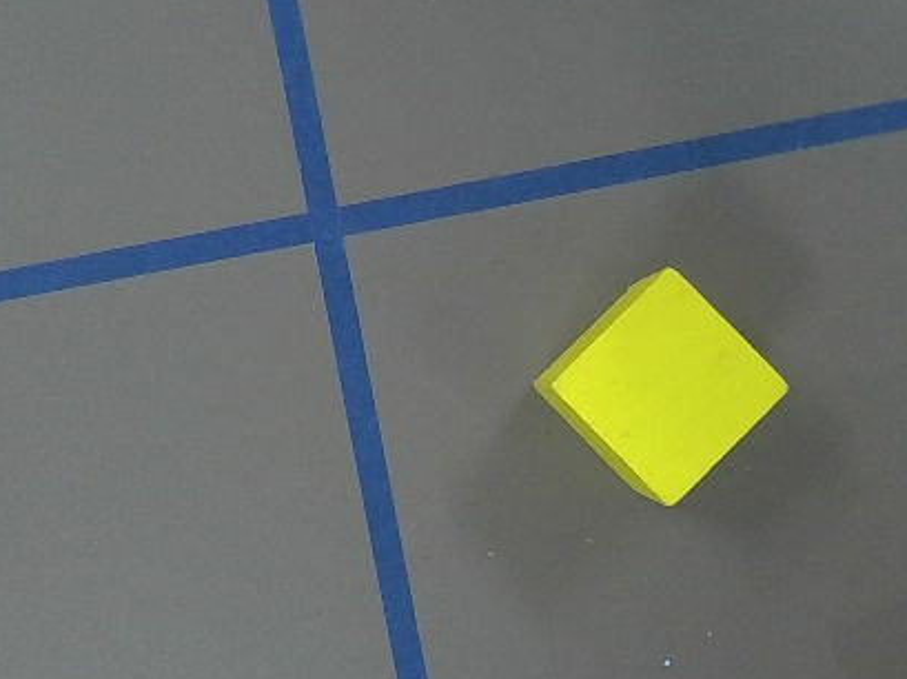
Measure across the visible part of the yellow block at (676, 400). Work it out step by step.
True size ≈ 5.2 cm
Opposite edges: (597, 321), (727, 451)
Apparent size = √((727 − 597)² + (451 − 321)²) = 184 px
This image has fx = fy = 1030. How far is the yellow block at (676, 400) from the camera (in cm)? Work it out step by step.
Distance from the camera = focal length × true size / apparent size = 1030 × 5.2 / 184 = 29.1 cm
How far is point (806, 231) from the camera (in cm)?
34.2
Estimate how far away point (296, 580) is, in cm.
34.2
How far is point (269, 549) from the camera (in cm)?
34.2
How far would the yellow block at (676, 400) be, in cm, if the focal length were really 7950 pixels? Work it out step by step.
Distance from the camera = focal length × true size / apparent size = 7950 × 5.2 / 184 = 224.7 cm
